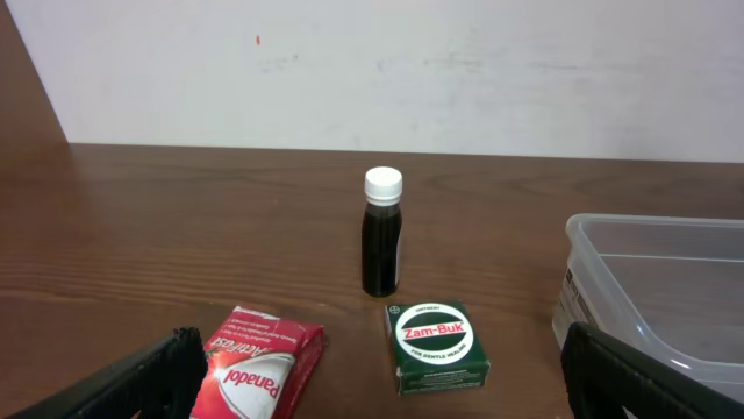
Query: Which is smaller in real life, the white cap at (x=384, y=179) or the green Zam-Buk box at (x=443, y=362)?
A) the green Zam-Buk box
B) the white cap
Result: B) the white cap
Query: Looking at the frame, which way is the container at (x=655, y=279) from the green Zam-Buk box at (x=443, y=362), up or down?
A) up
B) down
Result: A) up
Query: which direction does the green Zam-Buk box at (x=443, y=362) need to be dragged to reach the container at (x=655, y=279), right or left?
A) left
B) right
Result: B) right
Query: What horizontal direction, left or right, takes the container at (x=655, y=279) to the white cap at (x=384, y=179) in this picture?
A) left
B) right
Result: A) left
